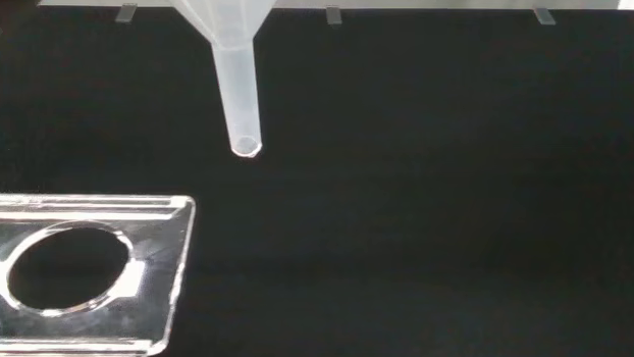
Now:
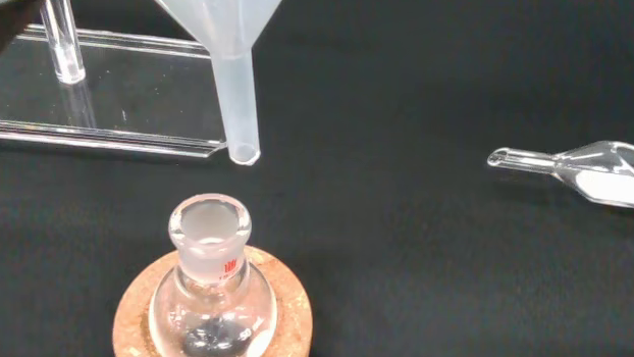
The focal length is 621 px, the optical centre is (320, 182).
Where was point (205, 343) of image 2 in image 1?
out of view
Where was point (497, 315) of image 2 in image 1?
out of view
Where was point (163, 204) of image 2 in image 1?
out of view
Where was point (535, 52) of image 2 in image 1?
[530, 341]
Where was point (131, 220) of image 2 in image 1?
out of view
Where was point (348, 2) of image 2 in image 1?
[331, 291]
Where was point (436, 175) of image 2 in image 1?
out of view
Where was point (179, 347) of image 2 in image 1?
out of view
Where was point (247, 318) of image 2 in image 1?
out of view
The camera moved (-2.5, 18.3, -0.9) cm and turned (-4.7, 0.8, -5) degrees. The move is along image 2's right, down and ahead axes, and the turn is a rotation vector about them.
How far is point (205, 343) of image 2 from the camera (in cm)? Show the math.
Same point in image 1: out of view, so can't triangulate
Depth: about 23.0 cm
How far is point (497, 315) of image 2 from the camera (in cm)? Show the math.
Same point in image 1: out of view, so can't triangulate
Depth: about 30.0 cm
